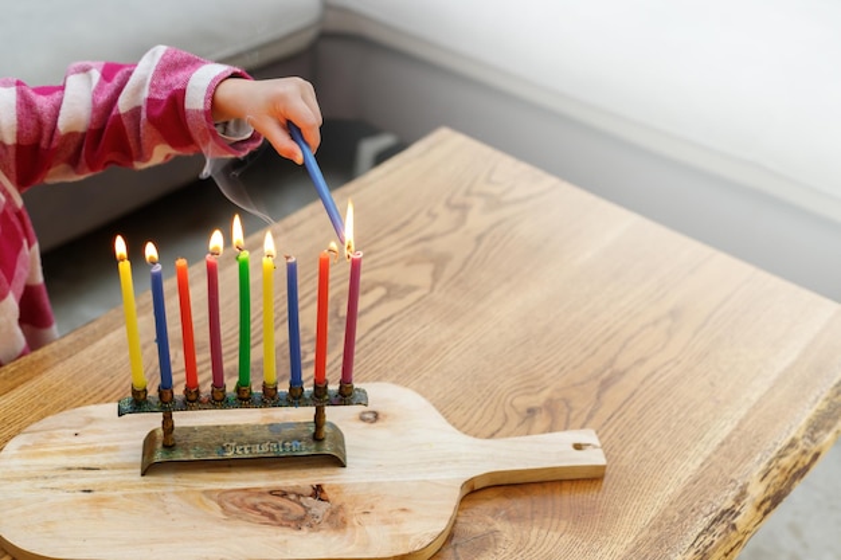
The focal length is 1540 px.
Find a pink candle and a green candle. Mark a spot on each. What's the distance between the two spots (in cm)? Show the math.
Pink candle: at (351, 298), depth ≈ 95.2 cm
Green candle: at (243, 306), depth ≈ 93.5 cm
Offset across the image ≈ 6.4 cm
Depth offset = 95.2 - 93.5 = 1.7 cm
Distance = √(offset across the image² + depth offset²) = √(6.4² + 1.7²) = 6.6 cm
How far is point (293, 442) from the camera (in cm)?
101.8
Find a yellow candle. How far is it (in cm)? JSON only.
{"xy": [269, 312], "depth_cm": 95.1}
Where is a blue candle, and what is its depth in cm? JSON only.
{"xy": [160, 317], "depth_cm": 93.0}
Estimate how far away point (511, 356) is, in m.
1.149
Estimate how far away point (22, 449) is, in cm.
99.8
